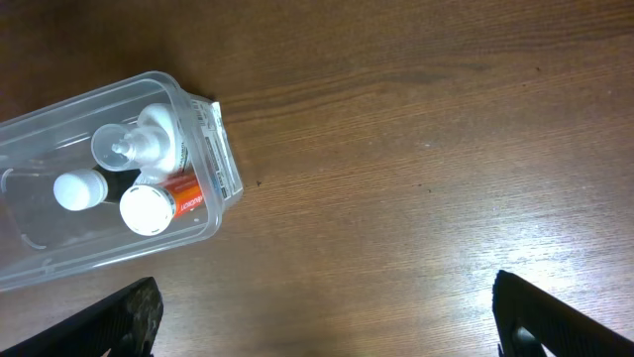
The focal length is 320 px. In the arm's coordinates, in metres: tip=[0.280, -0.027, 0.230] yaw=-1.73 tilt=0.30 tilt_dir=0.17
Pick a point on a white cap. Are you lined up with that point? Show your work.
White cap: at (80, 187)
Going straight down, the gripper lands at: (339, 178)
Error right in the image ~ -0.189 m
Error up in the image ~ 0.006 m (measured parallel to the ground, though from here the point appears below the landing spot)
Image right, in the arm's axes = (cos(yaw), sin(yaw)) = (cos(-1.73), sin(-1.73)) = (-0.159, -0.987)
Image up, in the arm's axes = (-sin(yaw), cos(yaw)) = (0.987, -0.159)
Move = error right * image right + error up * image up = -0.189 * (-0.159, -0.987) + 0.006 * (0.987, -0.159) = (0.036, 0.186) m
Target = tip + move = (0.280, -0.027) + (0.036, 0.186) = (0.316, 0.159) m
Distance to move = sqrt(0.036**2 + 0.186**2) = 0.189 m
Lined up (within 0.02 m)? 0.189 >= 0.02, so no
